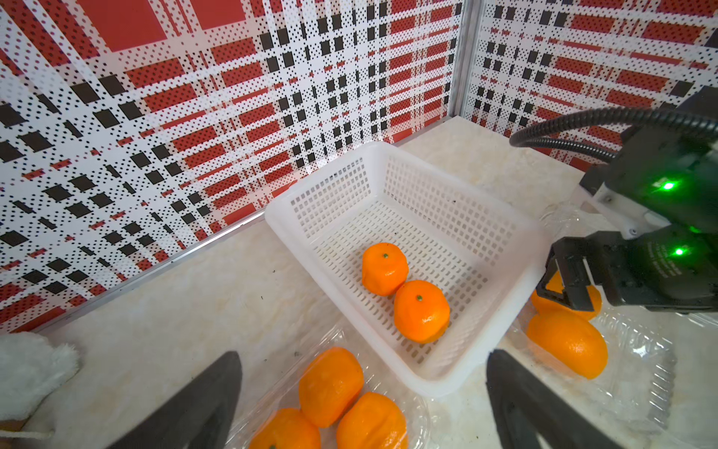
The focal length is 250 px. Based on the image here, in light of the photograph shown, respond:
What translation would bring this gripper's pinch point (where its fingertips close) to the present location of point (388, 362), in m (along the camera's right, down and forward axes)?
(0.025, 0.077, 0.149)

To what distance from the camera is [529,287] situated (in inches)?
11.34

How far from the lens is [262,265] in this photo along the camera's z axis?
45.8 cm

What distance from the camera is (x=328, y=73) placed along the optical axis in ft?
1.70

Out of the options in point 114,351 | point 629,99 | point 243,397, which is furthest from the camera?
point 629,99

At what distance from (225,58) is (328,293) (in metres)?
0.38

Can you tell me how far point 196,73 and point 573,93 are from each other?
0.73 metres

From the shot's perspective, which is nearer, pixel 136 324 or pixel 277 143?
pixel 136 324

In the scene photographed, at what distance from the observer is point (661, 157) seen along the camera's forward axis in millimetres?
170

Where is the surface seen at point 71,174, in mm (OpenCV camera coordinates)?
(-423, -64, 366)

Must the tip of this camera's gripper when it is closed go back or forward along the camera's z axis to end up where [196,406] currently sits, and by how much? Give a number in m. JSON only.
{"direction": "back", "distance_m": 0.024}

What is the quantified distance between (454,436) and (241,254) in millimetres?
420

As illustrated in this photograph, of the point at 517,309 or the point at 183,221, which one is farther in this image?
the point at 183,221

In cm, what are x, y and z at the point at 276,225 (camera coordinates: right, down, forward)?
(-12.9, 0.5, 37.9)

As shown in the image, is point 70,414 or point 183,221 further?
point 183,221

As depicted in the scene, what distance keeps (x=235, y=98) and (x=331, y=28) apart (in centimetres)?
21.5

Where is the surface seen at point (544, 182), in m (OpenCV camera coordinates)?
(0.386, -0.078, 0.536)

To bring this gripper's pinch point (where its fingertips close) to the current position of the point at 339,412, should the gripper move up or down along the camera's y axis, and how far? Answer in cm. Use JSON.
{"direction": "down", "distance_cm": 13.9}

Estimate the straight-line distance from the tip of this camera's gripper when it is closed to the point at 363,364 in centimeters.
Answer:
27.7

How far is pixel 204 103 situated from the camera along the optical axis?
0.42 m

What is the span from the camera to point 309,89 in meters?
0.51

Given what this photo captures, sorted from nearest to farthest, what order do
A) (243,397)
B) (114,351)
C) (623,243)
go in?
(623,243), (243,397), (114,351)

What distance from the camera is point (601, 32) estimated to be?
46.7cm

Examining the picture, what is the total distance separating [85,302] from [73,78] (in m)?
0.37

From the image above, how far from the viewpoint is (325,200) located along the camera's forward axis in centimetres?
46.5

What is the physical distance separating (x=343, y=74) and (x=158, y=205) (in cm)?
43.3

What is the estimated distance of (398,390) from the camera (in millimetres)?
318
